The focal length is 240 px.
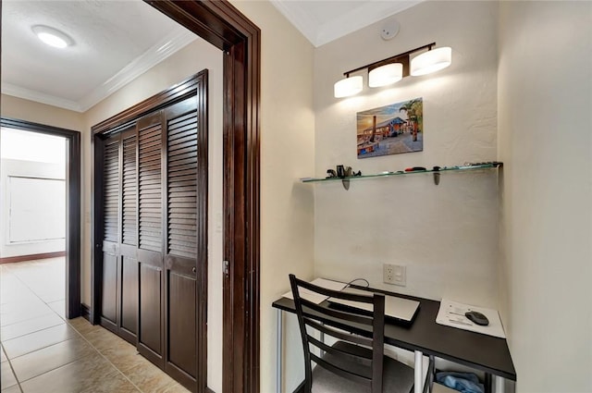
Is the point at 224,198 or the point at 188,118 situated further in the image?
the point at 188,118

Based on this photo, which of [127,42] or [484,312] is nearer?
[484,312]

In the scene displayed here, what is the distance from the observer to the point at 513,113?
88 centimetres

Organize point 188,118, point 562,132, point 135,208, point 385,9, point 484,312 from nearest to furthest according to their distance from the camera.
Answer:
point 562,132
point 484,312
point 385,9
point 188,118
point 135,208

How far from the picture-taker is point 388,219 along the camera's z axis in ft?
5.05

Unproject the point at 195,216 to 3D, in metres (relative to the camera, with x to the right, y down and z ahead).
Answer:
(-0.72, 0.15, 1.74)

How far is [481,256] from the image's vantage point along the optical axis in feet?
4.14

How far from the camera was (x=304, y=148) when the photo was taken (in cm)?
174

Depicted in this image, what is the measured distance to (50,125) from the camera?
108 inches

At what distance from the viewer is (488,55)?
126 centimetres

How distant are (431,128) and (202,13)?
4.34 feet

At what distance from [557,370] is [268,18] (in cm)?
182

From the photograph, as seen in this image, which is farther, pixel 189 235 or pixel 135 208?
pixel 135 208

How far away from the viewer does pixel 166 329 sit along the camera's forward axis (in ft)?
6.31

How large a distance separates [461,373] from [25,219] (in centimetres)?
836

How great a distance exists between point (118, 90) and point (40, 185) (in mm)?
5476

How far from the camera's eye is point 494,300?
1.22m

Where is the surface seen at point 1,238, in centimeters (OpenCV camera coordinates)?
(-651, 92, 538)

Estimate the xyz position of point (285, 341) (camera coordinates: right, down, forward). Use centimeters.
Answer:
(-7, 90, 151)

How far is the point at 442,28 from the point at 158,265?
2.57 m

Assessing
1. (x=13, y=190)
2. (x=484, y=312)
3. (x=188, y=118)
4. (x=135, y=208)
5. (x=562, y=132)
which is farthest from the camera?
(x=13, y=190)

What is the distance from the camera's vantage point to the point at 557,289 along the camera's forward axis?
0.49 meters

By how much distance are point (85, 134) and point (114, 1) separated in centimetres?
207
